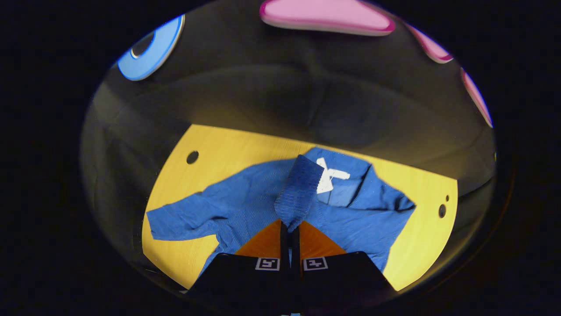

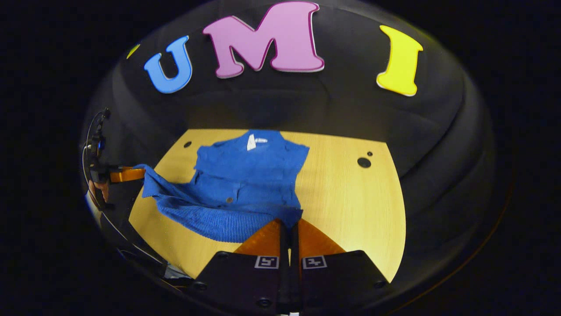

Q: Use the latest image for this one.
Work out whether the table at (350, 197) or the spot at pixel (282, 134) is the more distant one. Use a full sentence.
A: In terms of distance to the camera, between the table at (350, 197) and the spot at pixel (282, 134) the larger belongs to the spot at pixel (282, 134).
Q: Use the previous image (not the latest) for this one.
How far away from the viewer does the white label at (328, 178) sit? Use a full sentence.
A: The image puts the white label at (328, 178) at a depth of 302 mm.
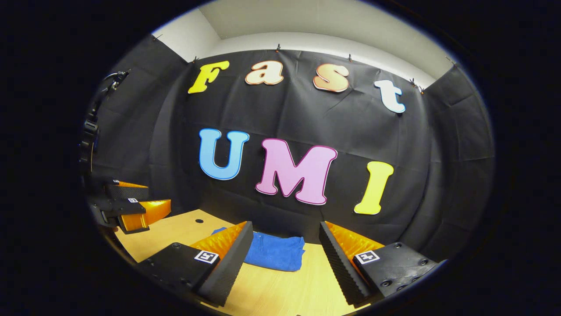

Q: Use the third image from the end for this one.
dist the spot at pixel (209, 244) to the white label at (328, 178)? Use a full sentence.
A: The actual distance between the spot at pixel (209, 244) and the white label at (328, 178) is close to 351 mm.
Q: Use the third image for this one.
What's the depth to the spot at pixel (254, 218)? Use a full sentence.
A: The distance between the camera and the spot at pixel (254, 218) comes out to 710 mm.
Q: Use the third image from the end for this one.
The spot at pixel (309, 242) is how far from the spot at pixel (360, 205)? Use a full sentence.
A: The spot at pixel (360, 205) and the spot at pixel (309, 242) sit about 244 mm from each other.
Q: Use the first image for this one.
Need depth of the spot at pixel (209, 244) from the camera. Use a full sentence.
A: The camera sees the spot at pixel (209, 244) at a depth of 261 mm.
